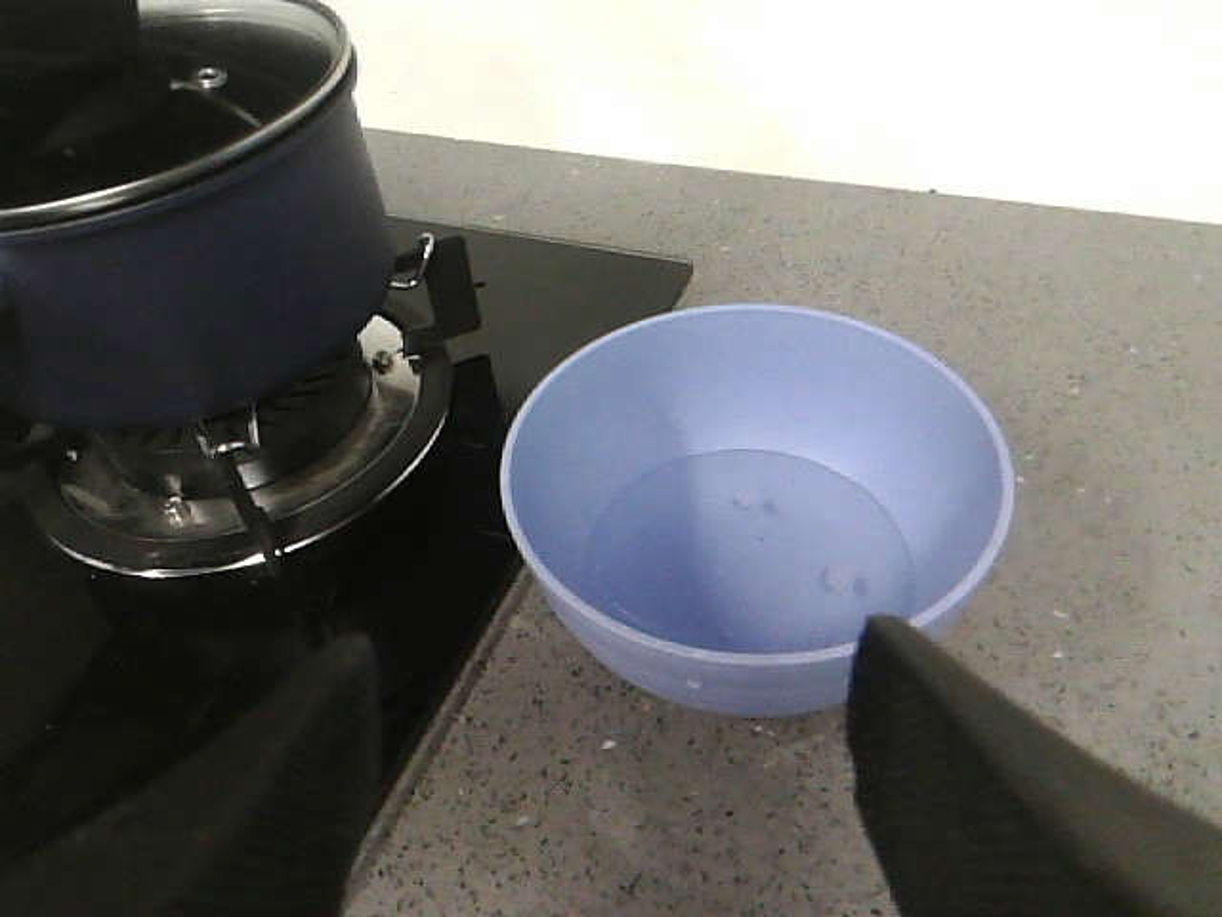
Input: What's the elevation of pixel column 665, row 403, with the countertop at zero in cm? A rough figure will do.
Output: 4 cm.
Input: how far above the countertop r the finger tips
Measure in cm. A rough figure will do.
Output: 17 cm.
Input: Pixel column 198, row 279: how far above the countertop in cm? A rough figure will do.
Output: 12 cm.
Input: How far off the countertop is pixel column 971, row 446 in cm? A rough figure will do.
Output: 6 cm.
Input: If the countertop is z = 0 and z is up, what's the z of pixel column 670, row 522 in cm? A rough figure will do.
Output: 2 cm.
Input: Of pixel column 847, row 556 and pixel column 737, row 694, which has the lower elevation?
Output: Pixel column 847, row 556.
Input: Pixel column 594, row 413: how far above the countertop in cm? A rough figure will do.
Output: 5 cm.
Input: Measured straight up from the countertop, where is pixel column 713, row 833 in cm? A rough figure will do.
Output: 0 cm.
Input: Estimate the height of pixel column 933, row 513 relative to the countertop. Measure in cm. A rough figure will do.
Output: 4 cm.
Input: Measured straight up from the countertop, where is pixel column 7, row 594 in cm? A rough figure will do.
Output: 0 cm.
